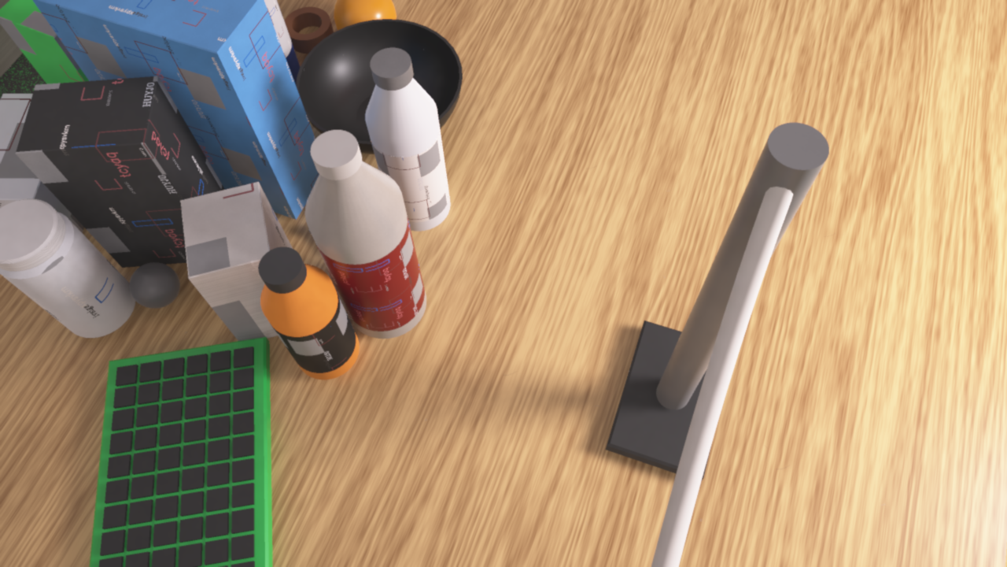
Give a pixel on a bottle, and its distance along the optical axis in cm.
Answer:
(307, 314), 53.7 cm

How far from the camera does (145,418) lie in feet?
1.96

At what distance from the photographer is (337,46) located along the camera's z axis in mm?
753

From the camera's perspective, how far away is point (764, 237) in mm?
345

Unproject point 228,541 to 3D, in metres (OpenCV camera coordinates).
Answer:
(-0.202, 0.189, 0.555)

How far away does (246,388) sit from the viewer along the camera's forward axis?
61.2cm

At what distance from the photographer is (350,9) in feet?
2.50

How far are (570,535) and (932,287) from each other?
15.17 inches

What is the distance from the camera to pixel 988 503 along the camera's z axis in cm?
57.0

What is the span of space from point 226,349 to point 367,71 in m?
0.32

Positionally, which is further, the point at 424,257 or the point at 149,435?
the point at 424,257

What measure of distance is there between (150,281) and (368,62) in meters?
0.31

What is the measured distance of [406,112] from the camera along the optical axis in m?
0.57

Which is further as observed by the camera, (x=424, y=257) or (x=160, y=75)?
(x=424, y=257)

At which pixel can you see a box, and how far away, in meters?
(118, 163), 0.557 meters

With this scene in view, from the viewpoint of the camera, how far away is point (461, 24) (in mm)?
824

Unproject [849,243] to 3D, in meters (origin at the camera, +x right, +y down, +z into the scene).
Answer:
(0.312, -0.036, 0.681)

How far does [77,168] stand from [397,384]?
291mm

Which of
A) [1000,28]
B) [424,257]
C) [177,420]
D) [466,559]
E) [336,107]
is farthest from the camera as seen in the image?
[1000,28]
